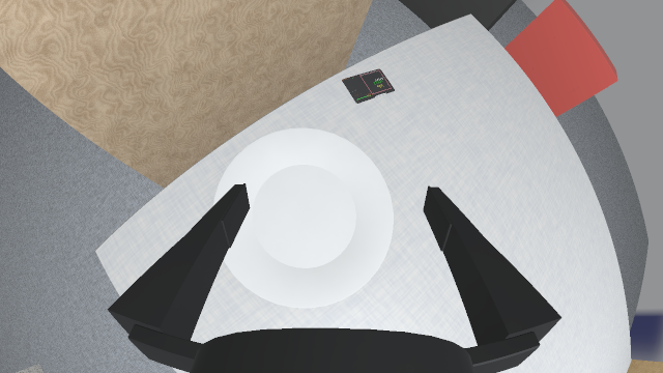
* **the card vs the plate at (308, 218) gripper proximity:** the plate
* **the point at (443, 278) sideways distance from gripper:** right 18 centimetres
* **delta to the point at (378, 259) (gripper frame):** right 6 centimetres; down 19 centimetres; forward 15 centimetres
